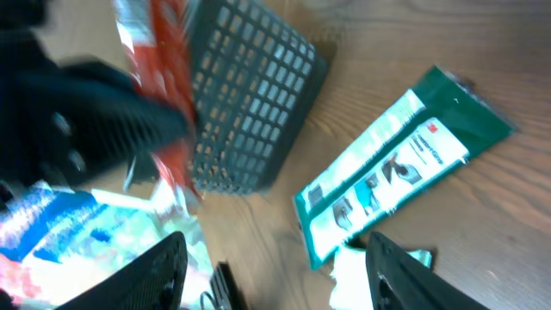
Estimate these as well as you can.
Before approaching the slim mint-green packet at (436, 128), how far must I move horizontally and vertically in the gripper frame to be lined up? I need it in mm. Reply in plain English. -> To line the gripper up with the slim mint-green packet at (436, 128) in its own frame, it should move 183 mm right and 33 mm down.
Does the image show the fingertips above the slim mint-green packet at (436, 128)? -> No.
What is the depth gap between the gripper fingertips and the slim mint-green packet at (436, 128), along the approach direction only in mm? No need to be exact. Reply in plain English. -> Moving straight along its axis, the tool tip reaches the level of the slim mint-green packet at (436, 128) after 225 mm.
